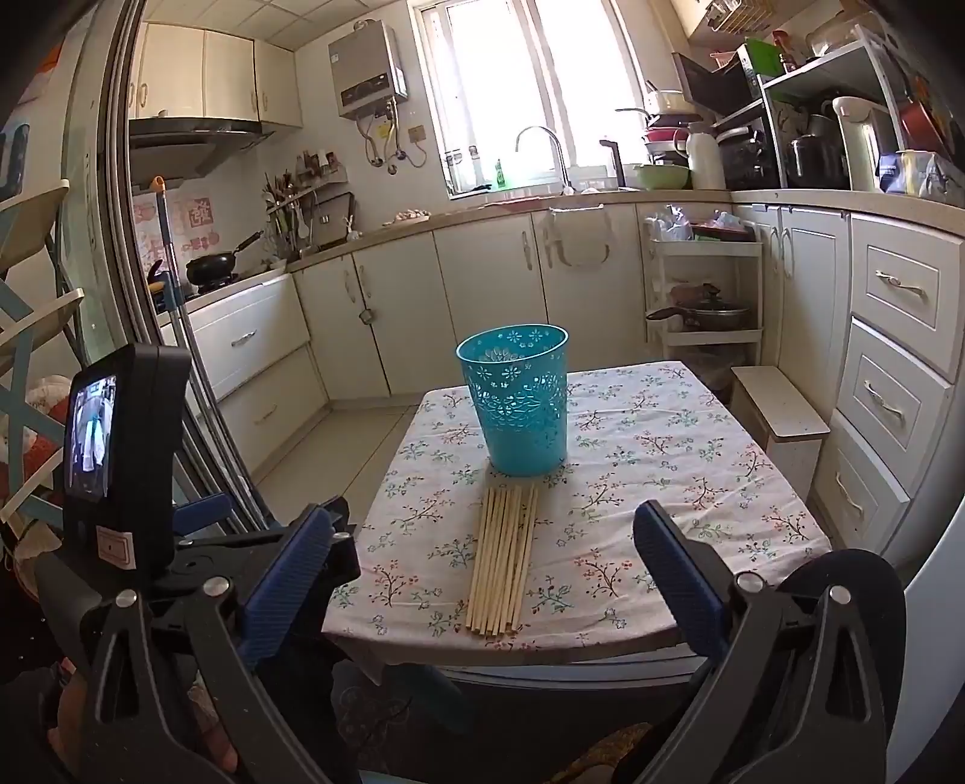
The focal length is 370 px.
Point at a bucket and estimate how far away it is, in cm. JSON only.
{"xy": [519, 401], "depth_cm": 39.2}
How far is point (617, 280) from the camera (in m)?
1.20
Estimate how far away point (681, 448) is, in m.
0.42
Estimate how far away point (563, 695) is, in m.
0.51
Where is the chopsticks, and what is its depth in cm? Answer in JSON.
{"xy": [504, 561], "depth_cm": 33.0}
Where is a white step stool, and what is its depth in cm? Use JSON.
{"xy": [784, 417], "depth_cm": 66.2}
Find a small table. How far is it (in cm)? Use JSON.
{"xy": [694, 483], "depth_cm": 36.3}
